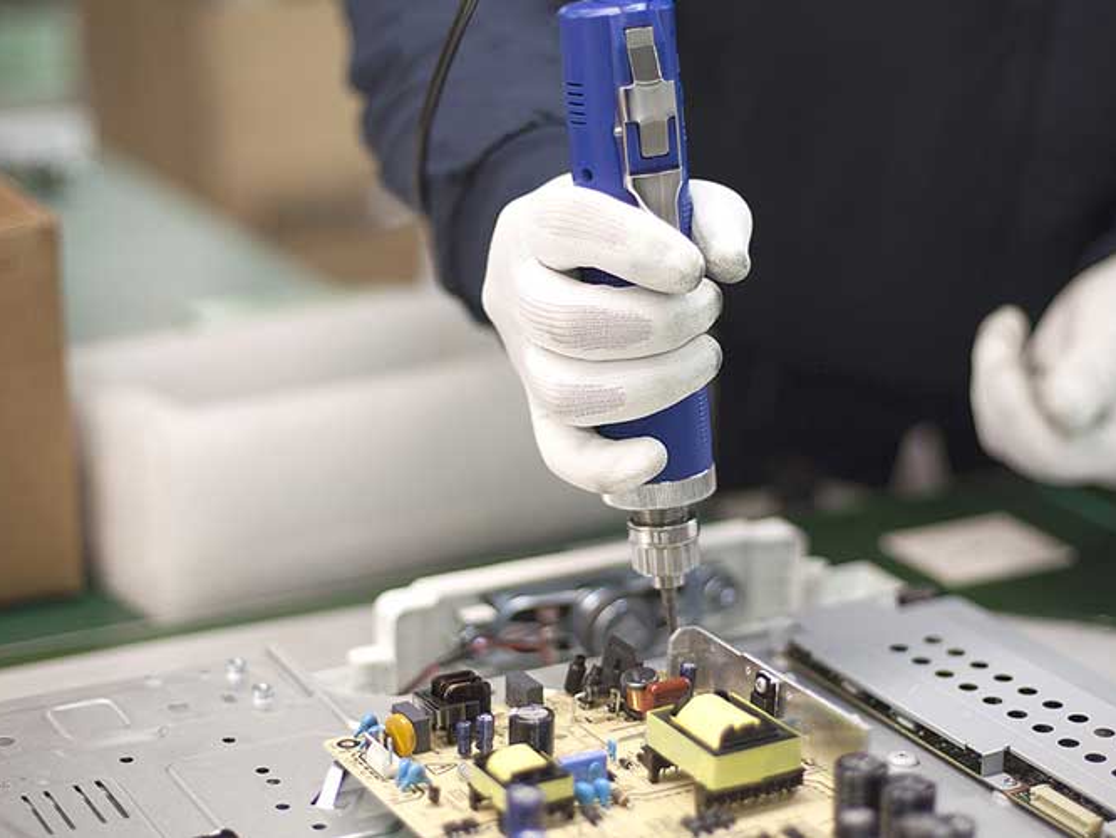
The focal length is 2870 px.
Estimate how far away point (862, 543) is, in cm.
133.2
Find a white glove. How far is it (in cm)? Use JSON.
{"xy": [610, 324], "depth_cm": 101.6}
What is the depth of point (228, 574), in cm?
126.5
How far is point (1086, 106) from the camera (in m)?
1.361
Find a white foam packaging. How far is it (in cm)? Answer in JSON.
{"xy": [309, 455], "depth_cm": 127.5}
